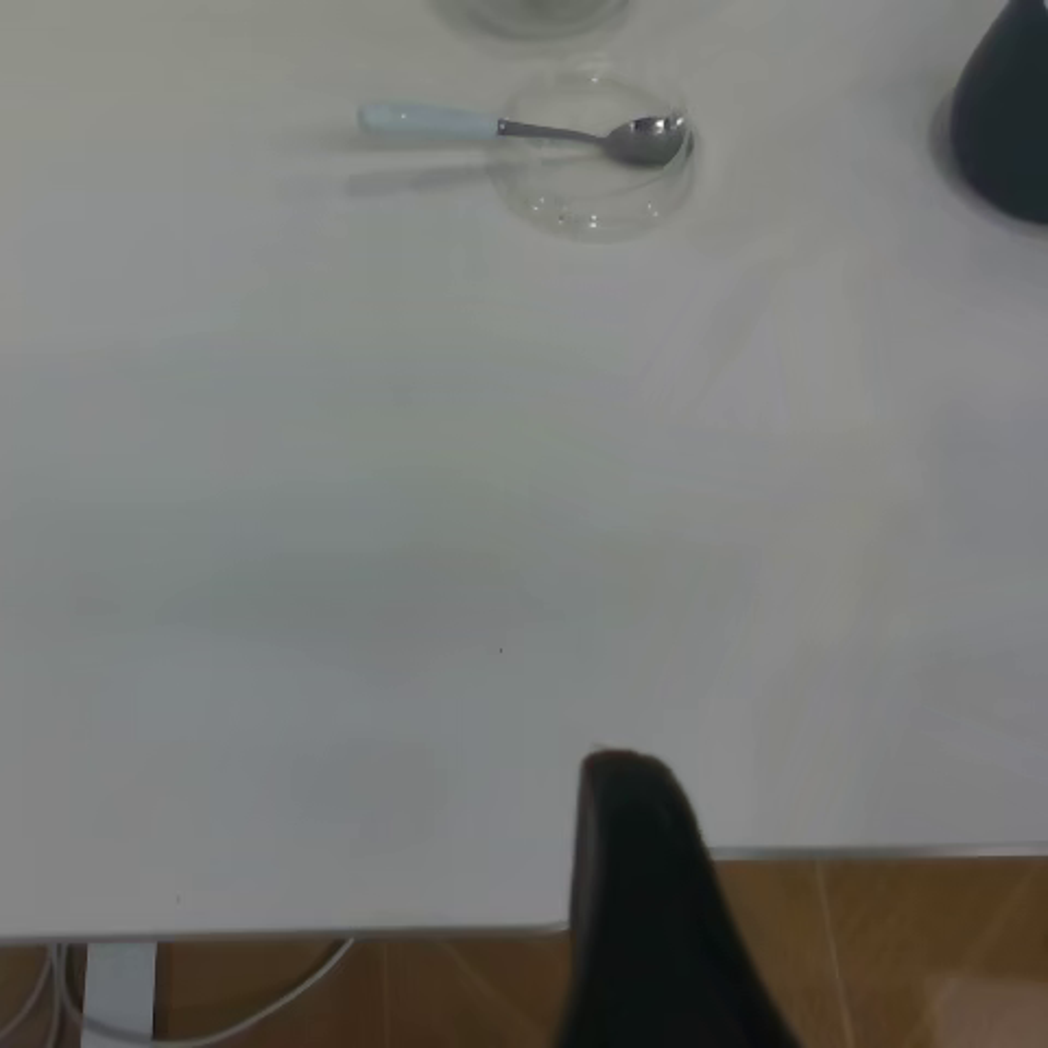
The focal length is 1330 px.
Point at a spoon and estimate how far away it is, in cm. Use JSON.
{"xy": [651, 140], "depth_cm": 57.4}
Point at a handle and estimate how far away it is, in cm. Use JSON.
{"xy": [380, 118], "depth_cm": 58.0}
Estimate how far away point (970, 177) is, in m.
0.567
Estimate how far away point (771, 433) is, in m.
0.517
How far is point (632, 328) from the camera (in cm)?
53.8
